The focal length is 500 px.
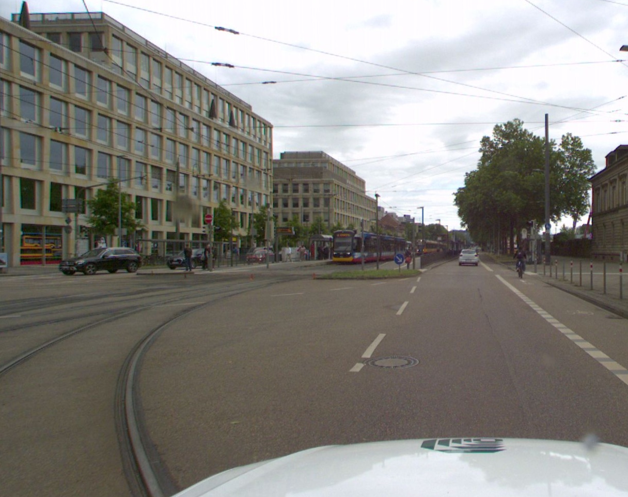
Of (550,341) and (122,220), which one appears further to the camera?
(122,220)

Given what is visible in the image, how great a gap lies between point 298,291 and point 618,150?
137ft

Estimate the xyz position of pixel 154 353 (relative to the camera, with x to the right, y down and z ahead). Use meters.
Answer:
(-2.18, 1.53, 8.35)

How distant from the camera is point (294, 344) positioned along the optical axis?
866 centimetres

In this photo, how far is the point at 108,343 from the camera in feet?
31.5

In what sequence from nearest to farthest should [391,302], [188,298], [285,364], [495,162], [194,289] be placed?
[285,364]
[391,302]
[188,298]
[194,289]
[495,162]

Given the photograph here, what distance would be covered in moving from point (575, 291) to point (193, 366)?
14140 mm

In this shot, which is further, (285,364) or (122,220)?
(122,220)

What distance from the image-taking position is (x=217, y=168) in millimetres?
78506

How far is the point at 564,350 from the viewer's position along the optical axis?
7068 millimetres

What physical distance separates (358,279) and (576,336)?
56.6 ft

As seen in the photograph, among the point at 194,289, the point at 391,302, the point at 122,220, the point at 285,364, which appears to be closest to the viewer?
the point at 285,364

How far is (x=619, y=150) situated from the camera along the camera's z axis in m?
44.6

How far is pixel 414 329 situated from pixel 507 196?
4998 cm

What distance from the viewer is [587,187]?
59989mm

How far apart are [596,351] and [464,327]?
123 inches

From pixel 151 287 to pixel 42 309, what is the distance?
7.59m

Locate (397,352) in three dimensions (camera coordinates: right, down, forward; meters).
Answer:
(1.32, 1.57, 7.61)

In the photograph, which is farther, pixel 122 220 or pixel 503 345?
pixel 122 220

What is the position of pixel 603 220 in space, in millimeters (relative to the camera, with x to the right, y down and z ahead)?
(31805, -3066, 49280)

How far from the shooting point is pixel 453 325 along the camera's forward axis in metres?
10.1

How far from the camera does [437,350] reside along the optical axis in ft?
25.0

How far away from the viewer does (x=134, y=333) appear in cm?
1066
